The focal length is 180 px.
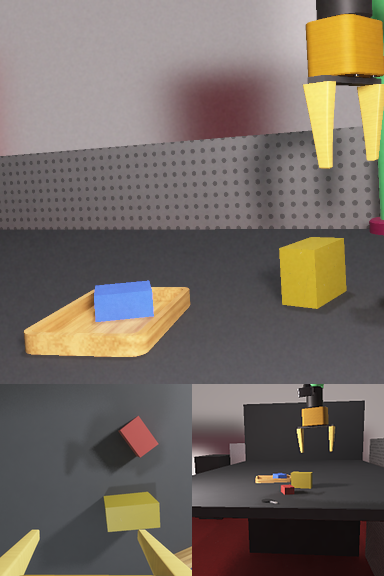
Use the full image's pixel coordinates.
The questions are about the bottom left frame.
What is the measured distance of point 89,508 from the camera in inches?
11.07

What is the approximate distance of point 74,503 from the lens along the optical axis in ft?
0.917

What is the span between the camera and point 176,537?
29.2 cm

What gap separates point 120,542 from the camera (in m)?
0.293

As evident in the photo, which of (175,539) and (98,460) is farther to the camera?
(175,539)

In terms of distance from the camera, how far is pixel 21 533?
290 mm

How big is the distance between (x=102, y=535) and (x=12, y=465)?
175mm

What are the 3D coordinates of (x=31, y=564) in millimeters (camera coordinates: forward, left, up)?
(302, 108, -141)

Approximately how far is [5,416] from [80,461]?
4.81 inches

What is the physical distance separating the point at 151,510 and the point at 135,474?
6.2 centimetres

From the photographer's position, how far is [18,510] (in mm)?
282

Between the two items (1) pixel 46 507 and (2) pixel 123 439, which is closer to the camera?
(2) pixel 123 439

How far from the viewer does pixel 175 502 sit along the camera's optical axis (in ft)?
0.919

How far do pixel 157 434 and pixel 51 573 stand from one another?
276mm

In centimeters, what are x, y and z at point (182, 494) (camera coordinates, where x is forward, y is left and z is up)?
(27.7, -12.7, -2.1)

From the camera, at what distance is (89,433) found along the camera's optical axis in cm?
25.8

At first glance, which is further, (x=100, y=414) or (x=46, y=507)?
(x=46, y=507)
